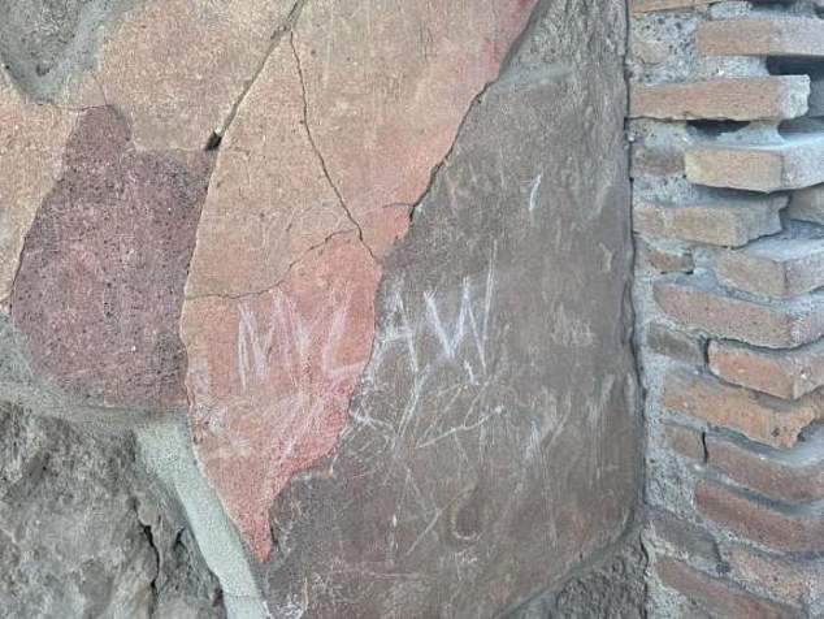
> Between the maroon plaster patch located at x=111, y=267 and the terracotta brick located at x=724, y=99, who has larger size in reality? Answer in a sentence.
Of the maroon plaster patch located at x=111, y=267 and the terracotta brick located at x=724, y=99, the object with the longer maximum extent is the maroon plaster patch.
